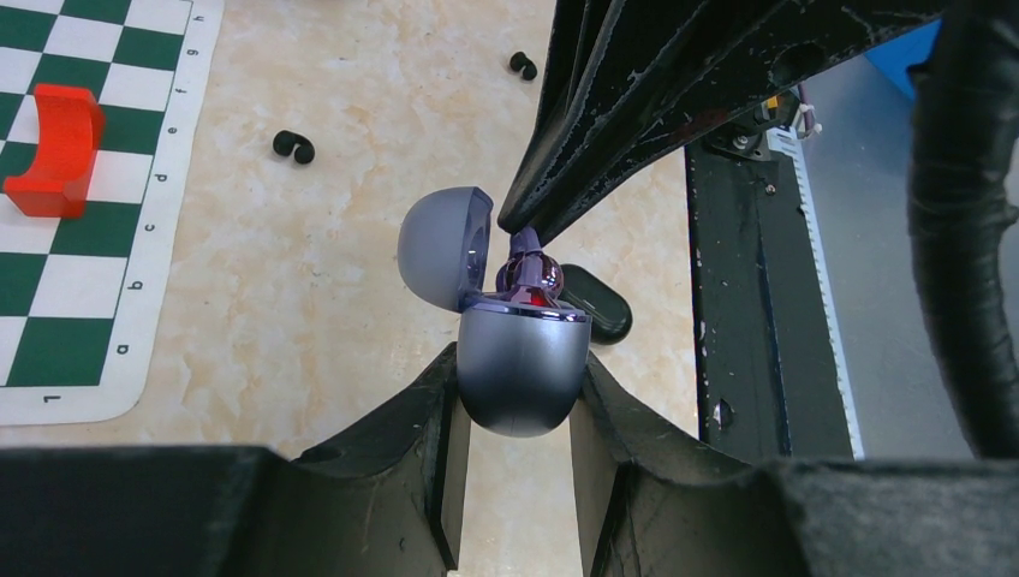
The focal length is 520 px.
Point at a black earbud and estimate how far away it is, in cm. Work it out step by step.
Pixel: (287, 138)
Edge pixels: (274, 138), (313, 155)
Apparent size = sqrt((313 - 274)^2 + (155 - 138)^2) = 43 px
Actual size ≈ 2.7 cm
Depth = focal length * actual size / apparent size = 520 * 2.7 / 43 = 32.7 cm
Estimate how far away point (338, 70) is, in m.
0.400
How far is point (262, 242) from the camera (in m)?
0.319
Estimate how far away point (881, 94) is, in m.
0.619
